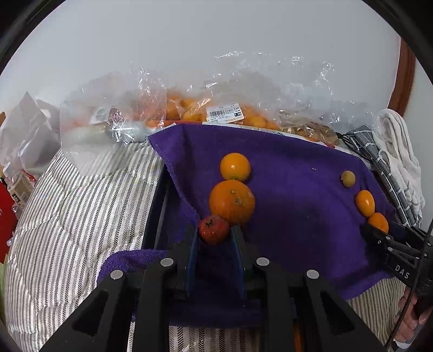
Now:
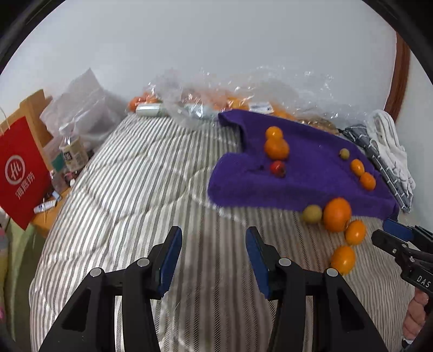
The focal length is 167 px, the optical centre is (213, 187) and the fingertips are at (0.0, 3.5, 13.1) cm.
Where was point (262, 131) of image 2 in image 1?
[216, 161]
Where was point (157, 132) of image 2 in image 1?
[75, 177]
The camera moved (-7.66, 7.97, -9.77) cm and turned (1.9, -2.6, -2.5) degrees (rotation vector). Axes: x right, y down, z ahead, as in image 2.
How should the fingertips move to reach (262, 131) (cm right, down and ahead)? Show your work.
In image 1: (216, 161)
Lens distortion: too large to triangulate
Estimated depth ≈ 29.8 cm
Right of the camera ≈ 9.4 cm
Down from the camera ≈ -10.9 cm
Offset = (right, down, depth) − fingertips = (9.4, -10.9, 29.8) − (0.0, 3.5, 13.1) = (9.4, -14.4, 16.7) cm
Between the fingers? no
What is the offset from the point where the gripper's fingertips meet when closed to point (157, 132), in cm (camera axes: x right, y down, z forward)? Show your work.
In image 1: (75, 177)
Lens distortion: too large to triangulate
Estimated depth ≈ 28.0 cm
Right of the camera ≈ -10.4 cm
Down from the camera ≈ -10.0 cm
Offset = (right, down, depth) − fingertips = (-10.4, -10.0, 28.0) − (0.0, 3.5, 13.1) = (-10.4, -13.5, 14.9) cm
Between the fingers? no
